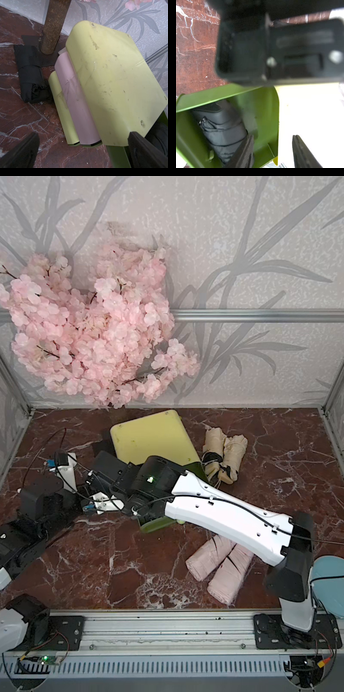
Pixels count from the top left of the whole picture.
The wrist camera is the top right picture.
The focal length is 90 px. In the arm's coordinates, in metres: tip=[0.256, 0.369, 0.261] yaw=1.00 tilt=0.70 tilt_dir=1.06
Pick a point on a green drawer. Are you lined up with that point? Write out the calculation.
Green drawer: pixel (185, 102)
Spot straight below the gripper: (217, 73)
Offset right in the image ~ -0.061 m
Offset up in the image ~ 0.029 m (measured in the arm's xy plane; from this camera angle, the point appears below the landing spot)
Image right, in the arm's axes = (cos(yaw), sin(yaw)) = (cos(1.00), sin(1.00)) = (0.540, 0.841)
Image up, in the arm's axes = (-sin(yaw), cos(yaw)) = (-0.841, 0.540)
Move = offset right * image right + offset up * image up = -0.061 * (0.540, 0.841) + 0.029 * (-0.841, 0.540) = (-0.057, -0.036) m
New position = tip + move = (0.256, 0.369) + (-0.057, -0.036) = (0.199, 0.333) m
Distance to move = sqrt((-0.057)**2 + (-0.036)**2) = 0.067 m
Lined up (within 0.02 m)? 0.067 >= 0.02, so no
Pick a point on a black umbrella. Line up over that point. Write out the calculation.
Black umbrella: pixel (222, 131)
Spot straight below the gripper: (217, 73)
Offset right in the image ~ -0.036 m (measured in the arm's xy plane; from this camera angle, the point appears right of the landing spot)
Offset up in the image ~ -0.017 m
Image right, in the arm's axes = (cos(yaw), sin(yaw)) = (cos(1.00), sin(1.00)) = (0.540, 0.841)
Image up, in the arm's axes = (-sin(yaw), cos(yaw)) = (-0.841, 0.540)
Move = offset right * image right + offset up * image up = -0.036 * (0.540, 0.841) + (-0.017) * (-0.841, 0.540) = (-0.005, -0.039) m
New position = tip + move = (0.256, 0.369) + (-0.005, -0.039) = (0.251, 0.330) m
Distance to move = sqrt((-0.005)**2 + (-0.039)**2) = 0.039 m
Already lined up (within 0.02 m)? 0.039 >= 0.02, so no
